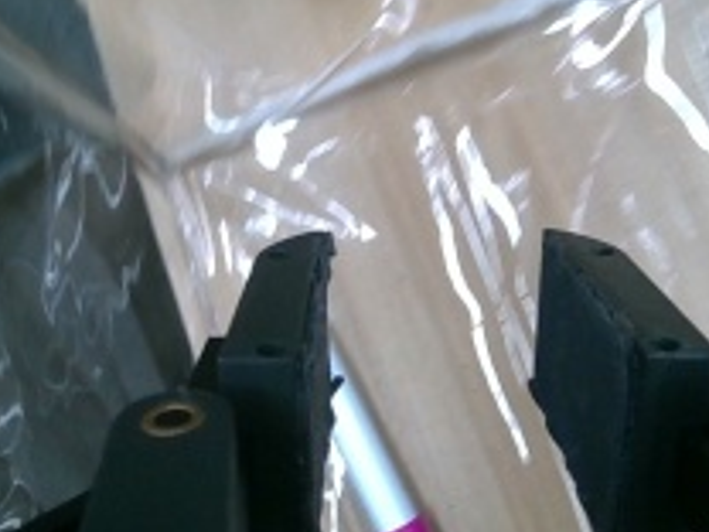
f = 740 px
Prompt: How far away does the spot at (417, 117) sit from the point where this was shot?
Response: approximately 26.3 centimeters

Prompt: distance from camera to the spot at (642, 175)?
Response: approximately 24.8 centimeters

Prompt: Which is closer: the spot at (622, 291), the spot at (523, 305)?
Response: the spot at (622, 291)

Prompt: Tell me whether the spot at (533, 73) is closer to the camera than the spot at (18, 196). Answer yes or no.
Response: yes

Prompt: Could you check if the spot at (475, 199) is closer to the camera than 50 centimeters? Answer yes or no.
Response: yes

Prompt: Find the distance between the spot at (642, 175) and the spot at (18, 196).
Response: approximately 24.5 centimeters

